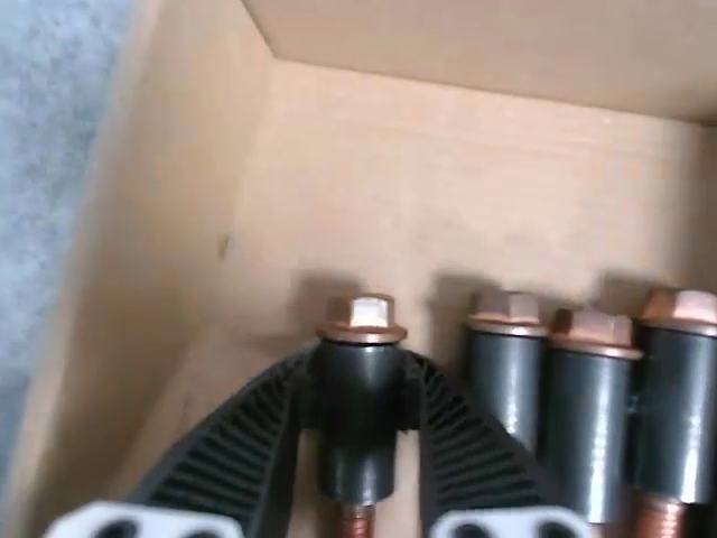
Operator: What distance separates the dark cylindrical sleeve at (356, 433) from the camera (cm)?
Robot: 10.3 cm
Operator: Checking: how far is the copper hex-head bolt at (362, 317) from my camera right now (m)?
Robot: 0.104 m
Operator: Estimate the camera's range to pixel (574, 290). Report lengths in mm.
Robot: 122 mm
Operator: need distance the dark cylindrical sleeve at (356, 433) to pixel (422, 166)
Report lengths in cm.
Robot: 6.6 cm
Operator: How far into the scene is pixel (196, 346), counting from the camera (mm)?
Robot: 128 mm
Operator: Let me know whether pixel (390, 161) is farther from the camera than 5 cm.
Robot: yes
